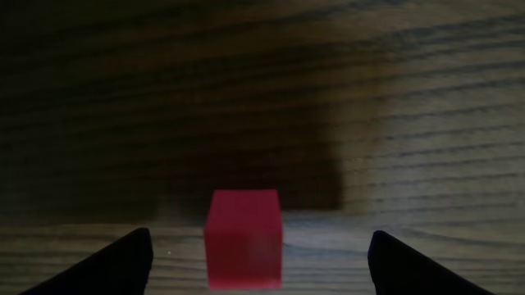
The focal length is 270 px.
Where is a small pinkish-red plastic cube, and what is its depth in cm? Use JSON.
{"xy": [244, 238], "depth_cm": 7.9}
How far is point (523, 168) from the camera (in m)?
0.111
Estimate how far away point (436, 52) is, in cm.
9.5
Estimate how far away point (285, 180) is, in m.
0.109
